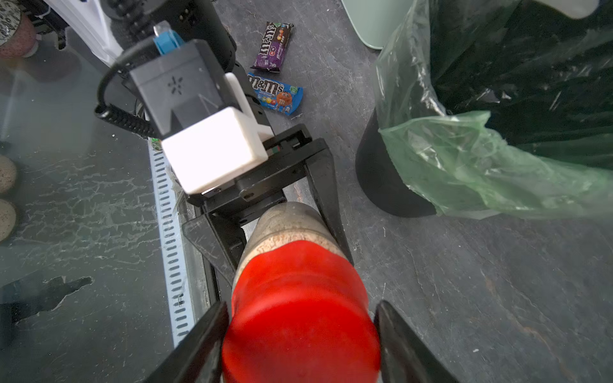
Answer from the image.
**Question:** How much distance separates the camera from the spot at (408, 350)? Answer in m.
**Answer:** 0.067

**Question:** Which would the camera see as farther away: the spot at (175, 115) or the spot at (511, 279)?
**Answer:** spot at (511, 279)

**Question:** I need to know which of the spot at (216, 144) and the spot at (445, 221) is farther from the camera.
**Answer:** spot at (445, 221)

**Question:** which one is more distant the spot at (404, 164) or the spot at (190, 258)
**Answer:** spot at (190, 258)

**Question:** Between the spot at (190, 258) and the spot at (216, 144), how far is it? Answer in m.
**Answer:** 0.362

**Question:** Estimate the real-world distance between the spot at (404, 164) and the spot at (445, 221). Answer in m.
**Answer:** 0.224

**Question:** How far is it from the spot at (408, 350) over to the spot at (511, 279)? Answer in m.
**Answer:** 0.421

